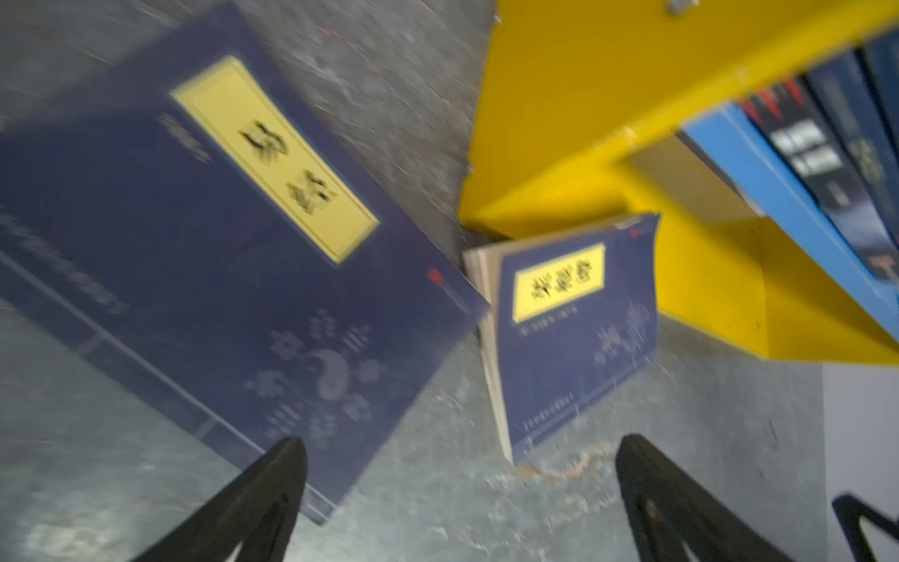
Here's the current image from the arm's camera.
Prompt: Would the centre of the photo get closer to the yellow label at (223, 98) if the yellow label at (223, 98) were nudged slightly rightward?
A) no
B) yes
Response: B

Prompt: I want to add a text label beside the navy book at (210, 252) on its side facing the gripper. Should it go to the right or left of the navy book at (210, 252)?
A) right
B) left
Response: A

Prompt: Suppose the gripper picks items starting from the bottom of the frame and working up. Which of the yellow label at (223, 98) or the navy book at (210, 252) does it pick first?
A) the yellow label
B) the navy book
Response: B

